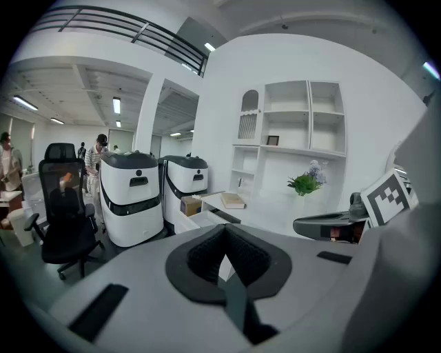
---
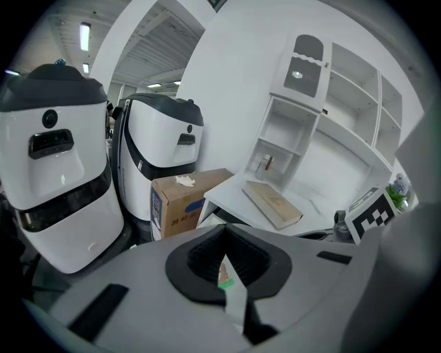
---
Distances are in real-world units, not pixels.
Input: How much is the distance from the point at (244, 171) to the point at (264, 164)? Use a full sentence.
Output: The segment joining the point at (244, 171) and the point at (264, 164) has a length of 0.131 m.
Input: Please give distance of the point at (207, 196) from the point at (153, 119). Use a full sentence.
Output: The distance of the point at (207, 196) from the point at (153, 119) is about 0.464 m.
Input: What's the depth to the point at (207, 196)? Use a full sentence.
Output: From where the picture was taken, the point at (207, 196) is about 0.330 m away.
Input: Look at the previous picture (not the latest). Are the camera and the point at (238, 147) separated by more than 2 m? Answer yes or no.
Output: no
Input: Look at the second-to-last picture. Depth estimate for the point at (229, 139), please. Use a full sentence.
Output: The range from the camera to the point at (229, 139) is 1.369 m.
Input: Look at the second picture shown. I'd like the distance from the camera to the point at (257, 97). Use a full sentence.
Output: The distance from the camera to the point at (257, 97) is 0.694 m.
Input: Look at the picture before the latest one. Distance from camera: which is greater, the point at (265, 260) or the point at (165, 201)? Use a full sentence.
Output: Ranking the point at (265, 260) and the point at (165, 201) by depth, the farther comes out as the point at (165, 201).
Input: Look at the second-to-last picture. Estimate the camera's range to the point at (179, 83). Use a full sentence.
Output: Along the camera's viewing axis, the point at (179, 83) is 1.372 m out.
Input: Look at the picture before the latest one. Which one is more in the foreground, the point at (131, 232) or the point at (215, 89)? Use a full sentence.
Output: Between the point at (131, 232) and the point at (215, 89), the one closer to the camera is the point at (131, 232).
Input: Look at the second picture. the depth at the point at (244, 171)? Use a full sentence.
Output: Relative to the camera, the point at (244, 171) sits at a depth of 0.658 m.
